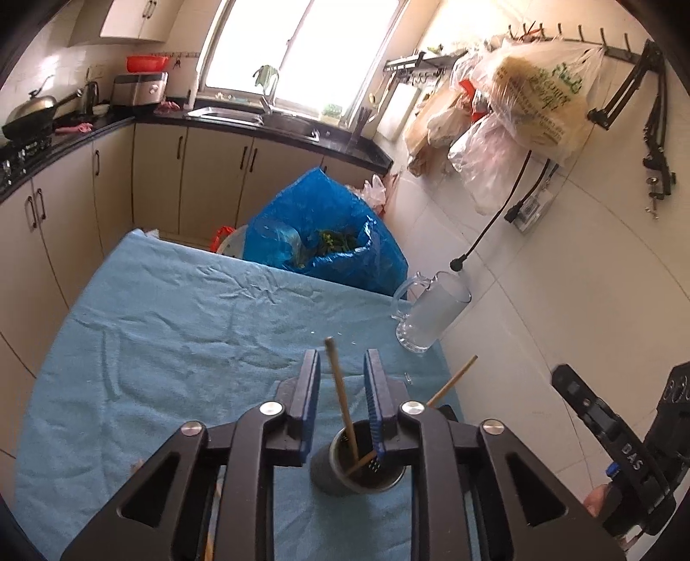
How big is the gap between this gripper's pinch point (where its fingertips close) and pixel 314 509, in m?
0.253

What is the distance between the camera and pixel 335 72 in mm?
1360

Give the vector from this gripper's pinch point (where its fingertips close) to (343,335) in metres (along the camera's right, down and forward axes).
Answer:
(0.002, 0.047, 0.332)

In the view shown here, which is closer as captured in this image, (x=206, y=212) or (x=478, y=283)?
(x=478, y=283)

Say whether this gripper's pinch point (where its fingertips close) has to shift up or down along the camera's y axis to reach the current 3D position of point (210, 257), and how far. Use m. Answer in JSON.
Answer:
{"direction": "up", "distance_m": 0.095}

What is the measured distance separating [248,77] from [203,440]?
2.062 meters

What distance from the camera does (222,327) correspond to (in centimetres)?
37.5

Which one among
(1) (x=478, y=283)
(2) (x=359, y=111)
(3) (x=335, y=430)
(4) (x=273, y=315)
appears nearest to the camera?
(3) (x=335, y=430)

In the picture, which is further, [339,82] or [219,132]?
[339,82]

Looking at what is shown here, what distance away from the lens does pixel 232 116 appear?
1180 millimetres

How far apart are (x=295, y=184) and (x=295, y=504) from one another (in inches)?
26.42

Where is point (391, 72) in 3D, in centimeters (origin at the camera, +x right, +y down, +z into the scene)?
(30.4, -133.6, 121.6)

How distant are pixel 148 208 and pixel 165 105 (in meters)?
0.651

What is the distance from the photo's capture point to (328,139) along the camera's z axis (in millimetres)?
1354

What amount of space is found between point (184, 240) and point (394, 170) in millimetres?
1289

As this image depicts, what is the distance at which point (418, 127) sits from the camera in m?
0.865

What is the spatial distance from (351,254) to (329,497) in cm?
48.2

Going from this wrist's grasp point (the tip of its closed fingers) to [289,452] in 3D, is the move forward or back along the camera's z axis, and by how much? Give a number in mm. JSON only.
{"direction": "back", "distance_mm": 64}

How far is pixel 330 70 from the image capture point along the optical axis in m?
1.351

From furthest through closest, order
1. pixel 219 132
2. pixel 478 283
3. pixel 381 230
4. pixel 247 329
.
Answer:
pixel 219 132 > pixel 381 230 > pixel 478 283 > pixel 247 329

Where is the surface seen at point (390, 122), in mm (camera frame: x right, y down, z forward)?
(276, -959, 1299)

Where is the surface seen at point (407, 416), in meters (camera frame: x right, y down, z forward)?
(0.020, 0.040, 0.074)

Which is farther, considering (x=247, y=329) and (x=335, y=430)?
(x=247, y=329)

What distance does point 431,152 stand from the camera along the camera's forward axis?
835 mm

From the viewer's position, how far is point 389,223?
117.0cm

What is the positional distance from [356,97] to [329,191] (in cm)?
131.1

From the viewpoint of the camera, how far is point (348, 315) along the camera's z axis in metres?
0.504
